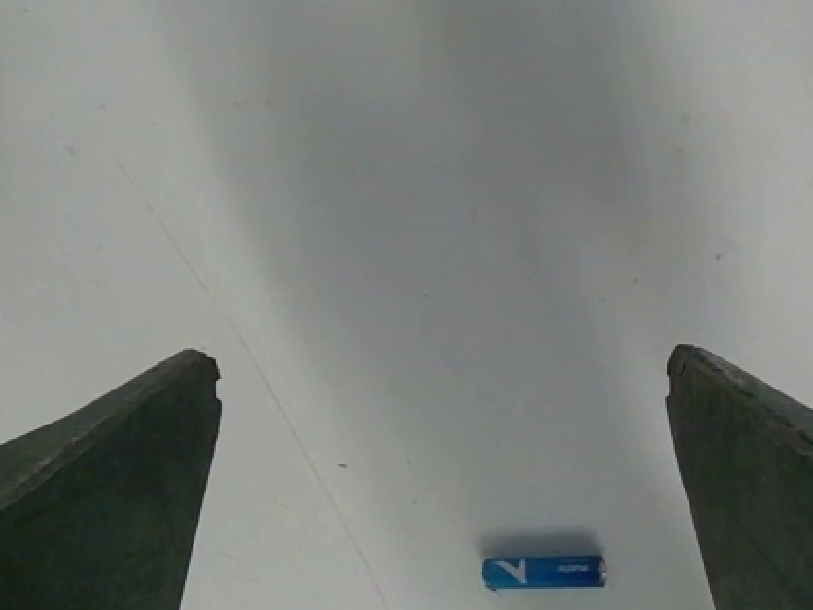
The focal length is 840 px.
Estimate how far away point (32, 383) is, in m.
0.36
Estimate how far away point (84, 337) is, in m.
0.34
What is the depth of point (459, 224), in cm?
27.8
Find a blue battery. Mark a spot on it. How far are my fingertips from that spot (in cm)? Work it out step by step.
Where the fingertips would meet: at (441, 366), depth ≈ 14.9 cm
Blue battery: at (545, 572), depth ≈ 28.9 cm
Forward = object depth - fingertip depth = 28.9 - 14.9 = 14.0 cm
Right of the fingertips ≈ 3.6 cm
Down from the fingertips ≈ 8.8 cm
Total distance = √(forward² + right² + down²) = √(14.0² + 3.6² + 8.8²) = 16.9 cm
